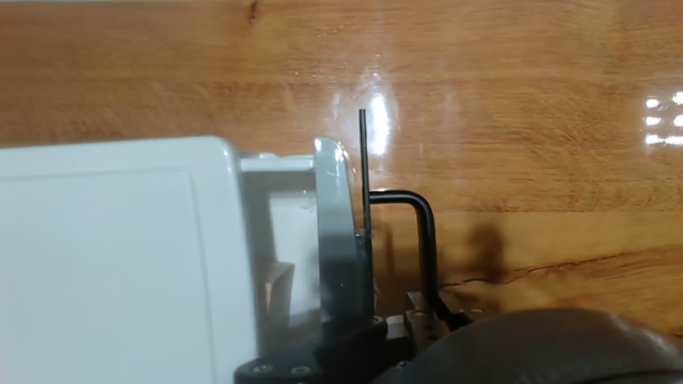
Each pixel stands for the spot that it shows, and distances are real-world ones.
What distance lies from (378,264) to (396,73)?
14.8 centimetres

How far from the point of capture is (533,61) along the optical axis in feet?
1.218

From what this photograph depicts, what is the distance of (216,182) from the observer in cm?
17.3

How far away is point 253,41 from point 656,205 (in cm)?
33.5

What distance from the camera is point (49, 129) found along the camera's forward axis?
373mm

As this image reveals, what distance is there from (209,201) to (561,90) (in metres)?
0.303

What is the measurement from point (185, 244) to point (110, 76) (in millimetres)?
259

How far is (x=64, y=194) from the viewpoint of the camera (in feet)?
0.566

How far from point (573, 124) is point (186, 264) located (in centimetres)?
31.5

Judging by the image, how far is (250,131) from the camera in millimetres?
373

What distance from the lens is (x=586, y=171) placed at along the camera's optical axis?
373 mm

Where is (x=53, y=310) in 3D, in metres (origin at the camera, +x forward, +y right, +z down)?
(0.173, -0.105, 0.042)

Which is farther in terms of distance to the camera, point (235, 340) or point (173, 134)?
point (173, 134)

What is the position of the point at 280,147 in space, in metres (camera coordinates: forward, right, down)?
(0.373, -0.053, -0.036)

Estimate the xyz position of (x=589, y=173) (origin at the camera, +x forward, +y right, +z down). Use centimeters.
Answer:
(37.3, 18.6, -1.6)

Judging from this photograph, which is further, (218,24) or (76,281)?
(218,24)

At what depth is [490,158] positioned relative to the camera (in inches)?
14.68

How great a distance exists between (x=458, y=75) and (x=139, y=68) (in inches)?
9.66

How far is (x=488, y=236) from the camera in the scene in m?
0.374

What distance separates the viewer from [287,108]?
0.373 m

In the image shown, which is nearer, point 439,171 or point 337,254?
point 337,254
